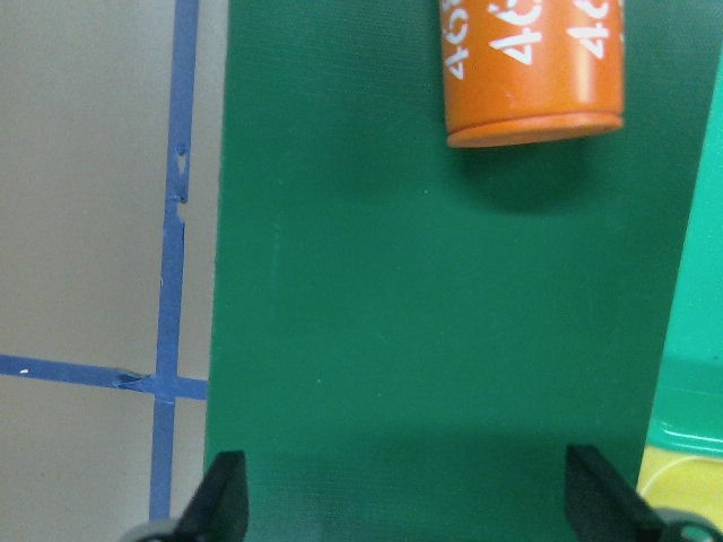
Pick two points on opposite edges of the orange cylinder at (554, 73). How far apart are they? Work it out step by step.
Actual size ≈ 4.5 cm
Edge pixels: (444, 73), (623, 73)
Size in the image = 623 − 444 = 179 px
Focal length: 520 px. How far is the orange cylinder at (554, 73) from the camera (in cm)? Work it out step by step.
Depth = focal length × actual size / size in the image = 520 × 4.5 / 179 = 13.1 cm
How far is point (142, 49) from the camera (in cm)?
22.5
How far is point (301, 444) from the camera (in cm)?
17.9
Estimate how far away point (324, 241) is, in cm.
16.8
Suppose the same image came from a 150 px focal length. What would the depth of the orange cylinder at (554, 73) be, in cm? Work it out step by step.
Depth = focal length × actual size / size in the image = 150 × 4.5 / 179 = 3.8 cm
